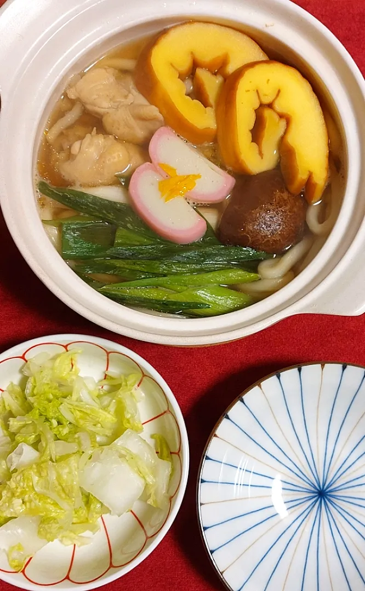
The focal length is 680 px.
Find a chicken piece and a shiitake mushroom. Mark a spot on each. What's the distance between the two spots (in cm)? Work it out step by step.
Chicken piece: at (117, 104), depth ≈ 35.4 cm
Shiitake mushroom: at (262, 214), depth ≈ 34.1 cm
Difference in the image plane ≈ 9.5 cm
Depth difference = 35.4 - 34.1 = 1.3 cm
Total distance = √(difference in the image plane² + depth difference²) = √(9.5² + 1.3²) = 9.6 cm
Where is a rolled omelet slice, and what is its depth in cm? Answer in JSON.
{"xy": [266, 132], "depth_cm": 34.0}
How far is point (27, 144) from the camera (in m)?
0.333
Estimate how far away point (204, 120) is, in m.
0.347
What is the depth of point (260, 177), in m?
0.348
